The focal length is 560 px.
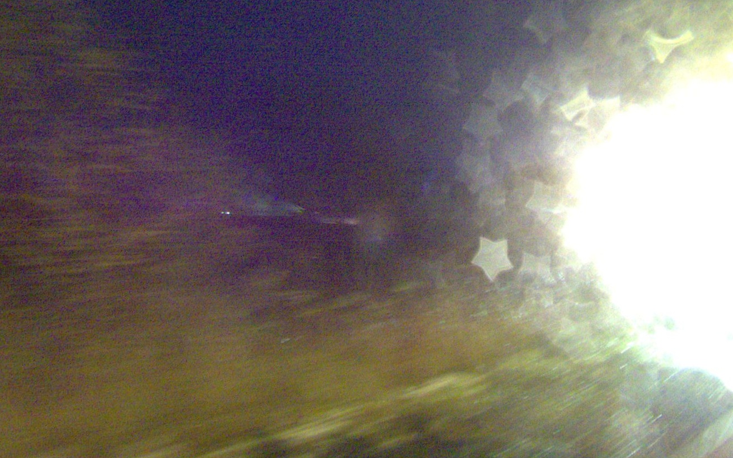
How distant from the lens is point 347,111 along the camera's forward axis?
50.3m

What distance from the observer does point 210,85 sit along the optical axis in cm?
1127

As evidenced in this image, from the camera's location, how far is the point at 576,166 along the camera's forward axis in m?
24.3

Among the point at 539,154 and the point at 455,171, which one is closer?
the point at 539,154

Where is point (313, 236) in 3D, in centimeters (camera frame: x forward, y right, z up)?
(3274, -298, -38)

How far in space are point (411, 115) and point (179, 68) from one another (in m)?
49.8

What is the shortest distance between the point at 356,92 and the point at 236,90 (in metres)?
50.9

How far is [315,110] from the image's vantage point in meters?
53.8

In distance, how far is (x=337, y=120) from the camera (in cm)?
5026

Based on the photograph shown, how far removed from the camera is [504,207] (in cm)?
2274

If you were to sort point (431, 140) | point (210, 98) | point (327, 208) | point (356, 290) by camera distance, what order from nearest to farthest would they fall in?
point (210, 98) → point (327, 208) → point (356, 290) → point (431, 140)

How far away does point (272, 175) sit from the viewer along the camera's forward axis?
47498mm

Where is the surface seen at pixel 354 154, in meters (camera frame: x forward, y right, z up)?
(29.35, -0.56, 3.76)

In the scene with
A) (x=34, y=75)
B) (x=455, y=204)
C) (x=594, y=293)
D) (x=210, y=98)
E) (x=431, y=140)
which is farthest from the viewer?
(x=431, y=140)

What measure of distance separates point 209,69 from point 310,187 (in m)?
20.2

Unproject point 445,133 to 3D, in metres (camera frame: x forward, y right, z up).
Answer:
(61.39, 8.80, 10.20)

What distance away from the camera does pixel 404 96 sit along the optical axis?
202 feet

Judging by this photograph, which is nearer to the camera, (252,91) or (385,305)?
(252,91)

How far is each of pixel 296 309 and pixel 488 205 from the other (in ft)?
36.3

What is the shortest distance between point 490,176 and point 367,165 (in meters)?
9.08

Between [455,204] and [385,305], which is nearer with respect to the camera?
[385,305]

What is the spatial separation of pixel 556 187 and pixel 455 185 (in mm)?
18172

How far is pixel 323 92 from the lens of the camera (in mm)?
48305
